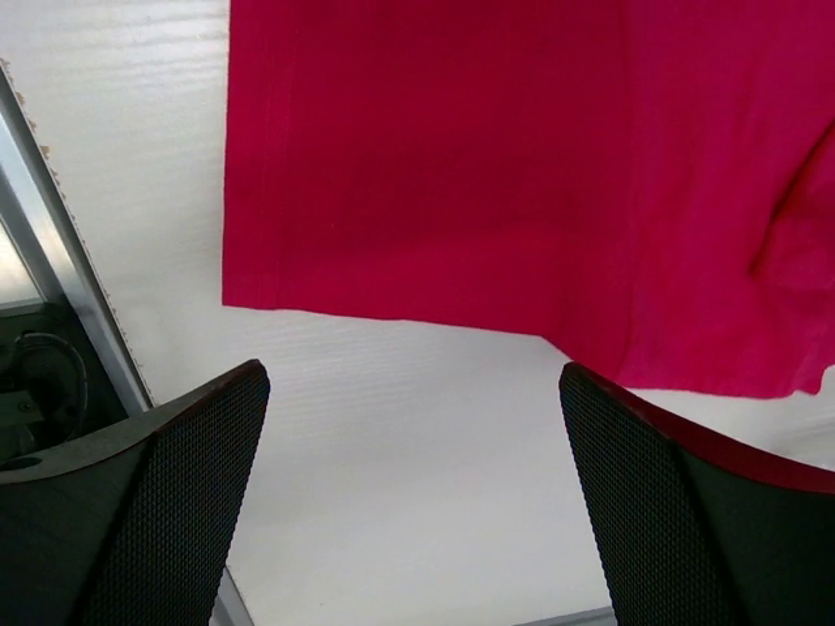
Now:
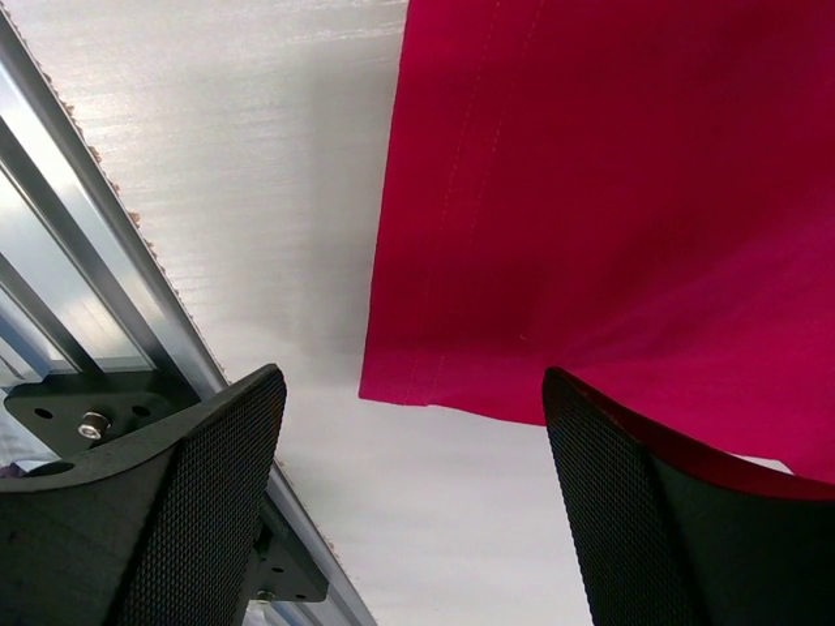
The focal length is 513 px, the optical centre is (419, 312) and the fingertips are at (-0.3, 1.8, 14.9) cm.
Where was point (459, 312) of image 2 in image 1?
[288, 215]
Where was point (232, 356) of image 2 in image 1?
[114, 277]
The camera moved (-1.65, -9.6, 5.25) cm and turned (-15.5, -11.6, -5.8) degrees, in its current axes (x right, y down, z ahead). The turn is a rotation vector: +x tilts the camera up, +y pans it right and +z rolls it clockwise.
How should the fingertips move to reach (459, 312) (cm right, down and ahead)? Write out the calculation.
In image 1: (288, 215)
Lens distortion: small
Without the rotation = (288, 215) rotated by (15.5, 11.6, 5.8) degrees = (406, 56)
Shift in y = 56 − 312 = -256 px
Pixels from centre = 56 − 312 = -256 px
Depth = (focal length × move down − pixels from centre × move ahead) ÷ shift = (513 × (-9.6) − (-256) × 5.25) ÷ (-256) = (-4924.8 − (-1344)) ÷ (-256) = -3580.8 ÷ (-256) = 14.0 cm
Right of the camera = (x − centre x) × depth ÷ focal length = (459 − 419) × 14.0 ÷ 513 = 1.1 cm
Down from the camera = (y − centre y) × depth ÷ focal length = (312 − 312) × 14.0 ÷ 513 = 0.0 cm
From the fingertips = (right, down, depth) − fingertips = (1.1, 0.0, 14.0) − (-0.3, 1.8, 14.9) = (1.4, -1.8, -0.9) cm
Would closing now pinch that exact spot? no
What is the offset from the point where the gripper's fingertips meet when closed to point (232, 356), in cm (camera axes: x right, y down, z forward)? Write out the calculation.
In image 1: (114, 277)
Lens distortion: small
Without the rotation = (114, 277) rotated by (15.5, 11.6, 5.8) degrees = (239, 116)
Shift in y = 116 − 356 = -240 px
Pixels from centre = 116 − 312 = -196 px
Depth = (focal length × move down − pixels from centre × move ahead) ÷ shift = (513 × (-9.6) − (-196) × 5.25) ÷ (-240) = (-4924.8 − (-1029)) ÷ (-240) = -3895.8 ÷ (-240) = 16.2 cm
Right of the camera = (x − centre x) × depth ÷ focal length = (232 − 419) × 16.2 ÷ 513 = -5.9 cm
Down from the camera = (y − centre y) × depth ÷ focal length = (356 − 312) × 16.2 ÷ 513 = 1.4 cm
From the fingertips = (right, down, depth) − fingertips = (-5.9, 1.4, 16.2) − (-0.3, 1.8, 14.9) = (-5.6, -0.4, 1.3) cm
Would closing now pinch that exact spot? no
